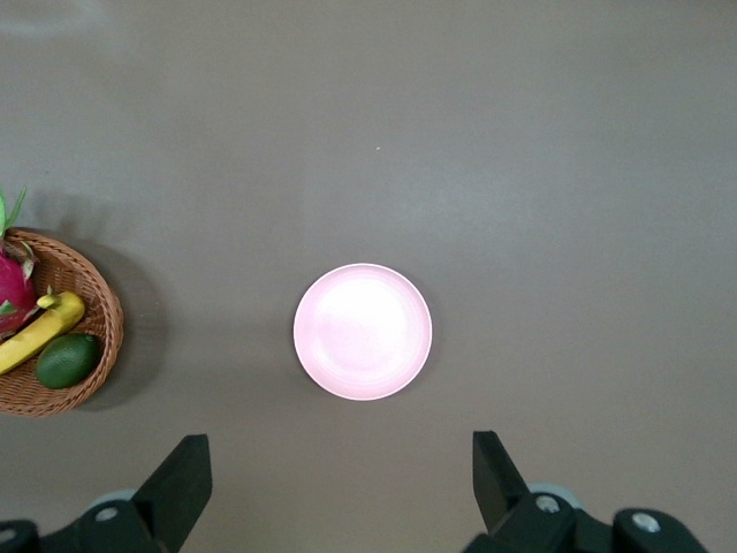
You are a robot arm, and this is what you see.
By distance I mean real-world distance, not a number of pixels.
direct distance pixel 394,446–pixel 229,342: 11.4 inches
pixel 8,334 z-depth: 23.7 inches
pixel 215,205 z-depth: 25.4 inches
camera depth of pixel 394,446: 26.3 inches
